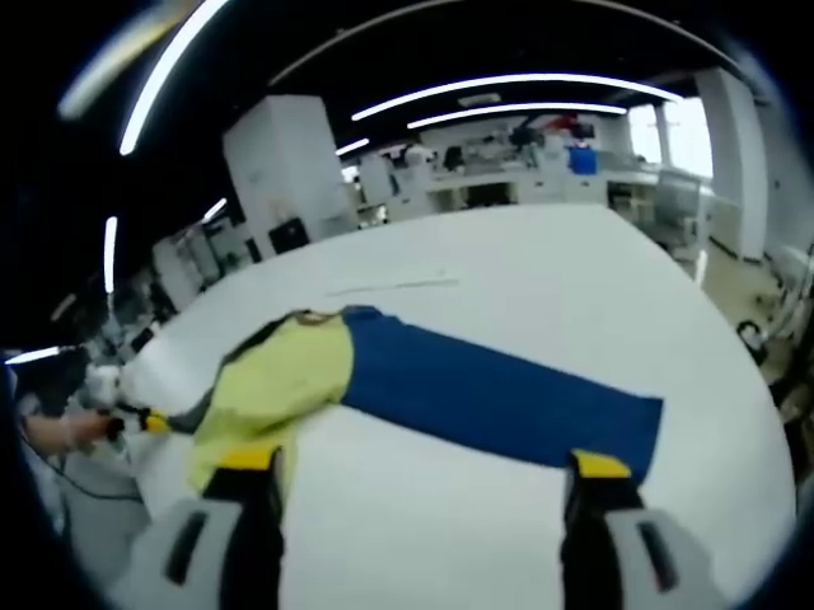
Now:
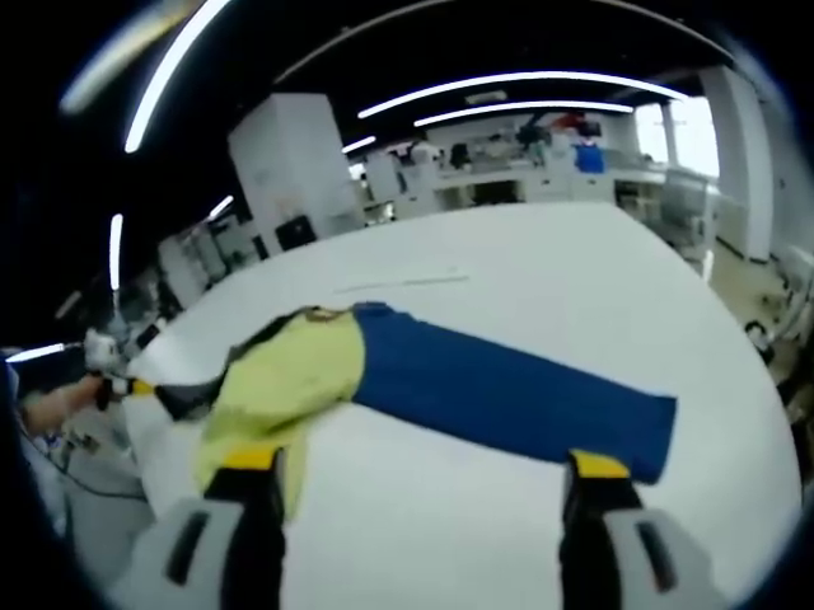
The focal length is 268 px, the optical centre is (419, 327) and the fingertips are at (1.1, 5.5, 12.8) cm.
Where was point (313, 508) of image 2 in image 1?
[304, 509]
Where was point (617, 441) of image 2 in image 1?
[604, 443]
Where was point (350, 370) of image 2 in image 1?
[339, 373]
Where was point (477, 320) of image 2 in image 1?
[466, 323]
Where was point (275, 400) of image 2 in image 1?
[265, 403]
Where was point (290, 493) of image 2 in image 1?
[285, 493]
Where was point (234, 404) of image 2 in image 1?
[226, 407]
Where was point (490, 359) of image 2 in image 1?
[478, 362]
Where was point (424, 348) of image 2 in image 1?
[412, 352]
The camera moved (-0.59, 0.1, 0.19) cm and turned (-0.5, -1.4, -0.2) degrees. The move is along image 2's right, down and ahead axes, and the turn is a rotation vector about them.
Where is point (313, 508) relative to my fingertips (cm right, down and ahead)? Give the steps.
In image 1: (304, 509)
Lens distortion: too large to triangulate
Estimated depth ≈ 17.6 cm
Right of the camera ≈ -9.0 cm
Down from the camera ≈ 15.4 cm
Offset = (right, down, depth) - fingertips = (-9.0, 15.4, 17.6) - (1.1, 5.5, 12.8) = (-10.1, 9.9, 4.8) cm
Would the fingertips close on that exact spot? no
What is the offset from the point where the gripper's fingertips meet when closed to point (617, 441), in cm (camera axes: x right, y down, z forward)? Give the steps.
In image 1: (604, 443)
Lens distortion: too large to triangulate
Estimated depth ≈ 15.4 cm
Right of the camera ≈ 15.7 cm
Down from the camera ≈ 9.0 cm
Offset = (right, down, depth) - fingertips = (15.7, 9.0, 15.4) - (1.1, 5.5, 12.8) = (14.6, 3.5, 2.6) cm
Would the fingertips close on that exact spot? no
